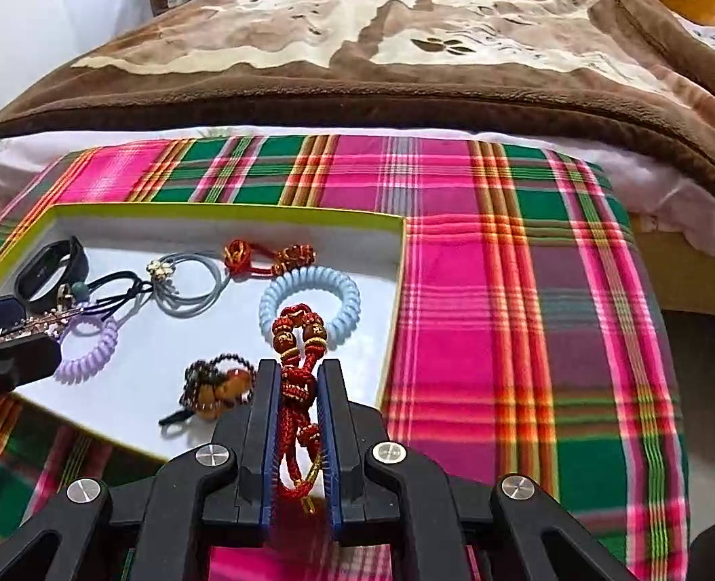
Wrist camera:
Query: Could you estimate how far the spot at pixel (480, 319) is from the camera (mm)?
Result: The depth is 217 mm.
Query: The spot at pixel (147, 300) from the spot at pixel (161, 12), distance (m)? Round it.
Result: About 2.52 m, straight-line.
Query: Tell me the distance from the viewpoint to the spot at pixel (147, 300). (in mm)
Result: Close to 235 mm.
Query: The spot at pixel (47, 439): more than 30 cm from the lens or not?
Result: no
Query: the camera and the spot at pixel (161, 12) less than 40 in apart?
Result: no
